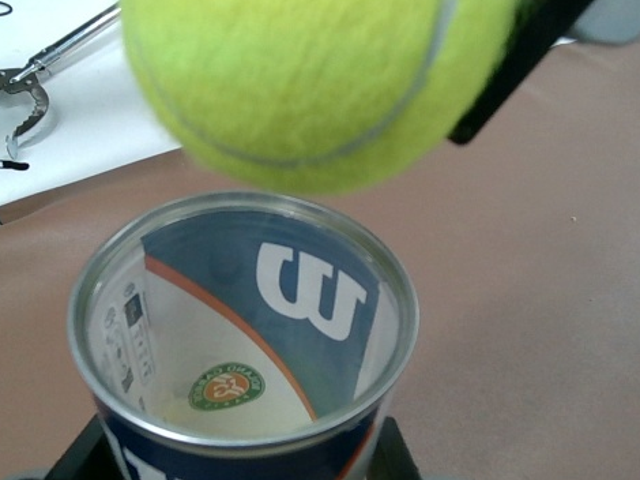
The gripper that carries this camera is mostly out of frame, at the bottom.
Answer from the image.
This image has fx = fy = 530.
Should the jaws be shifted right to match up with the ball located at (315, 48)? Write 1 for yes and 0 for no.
1
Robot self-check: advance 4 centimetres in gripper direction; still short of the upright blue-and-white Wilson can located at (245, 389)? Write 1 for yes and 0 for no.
0
